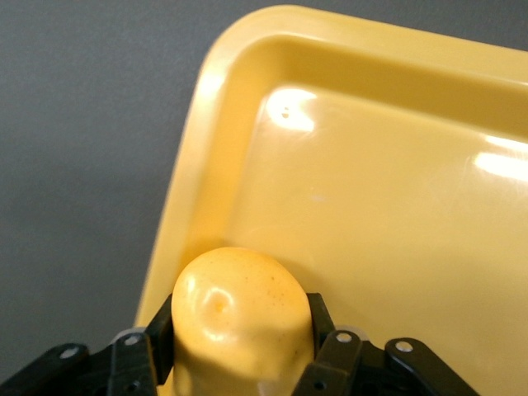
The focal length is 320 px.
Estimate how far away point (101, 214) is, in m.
0.19
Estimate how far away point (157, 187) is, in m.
0.18
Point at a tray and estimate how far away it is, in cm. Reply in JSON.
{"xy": [355, 148], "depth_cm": 16.3}
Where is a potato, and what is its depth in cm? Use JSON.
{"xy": [242, 317], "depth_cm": 11.9}
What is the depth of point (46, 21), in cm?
19.0
